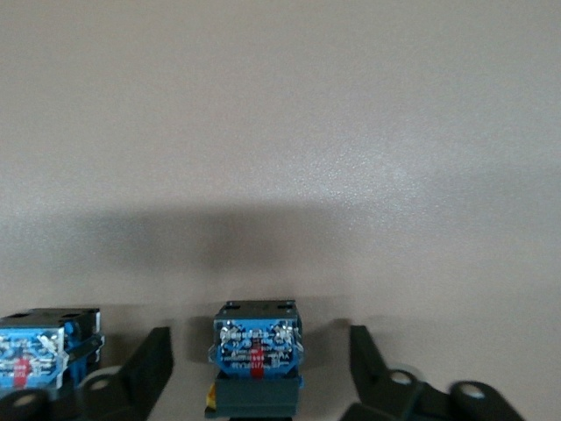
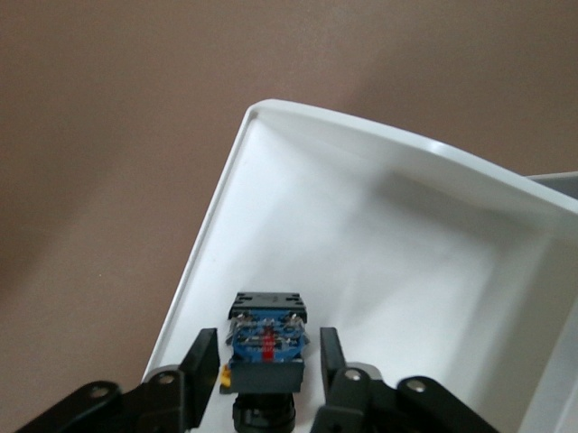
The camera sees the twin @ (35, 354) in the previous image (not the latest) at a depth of 13.7 cm.
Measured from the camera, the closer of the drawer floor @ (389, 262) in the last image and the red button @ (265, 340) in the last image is the red button.
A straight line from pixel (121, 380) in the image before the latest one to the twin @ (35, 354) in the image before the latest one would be 5.2 cm long.
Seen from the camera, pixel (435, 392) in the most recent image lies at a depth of 10.3 cm.
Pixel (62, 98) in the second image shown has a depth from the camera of 30.3 cm.
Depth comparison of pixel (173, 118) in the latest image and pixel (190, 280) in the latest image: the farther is pixel (173, 118) in the latest image.
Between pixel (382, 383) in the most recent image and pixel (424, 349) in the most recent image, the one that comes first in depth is pixel (382, 383) in the most recent image.
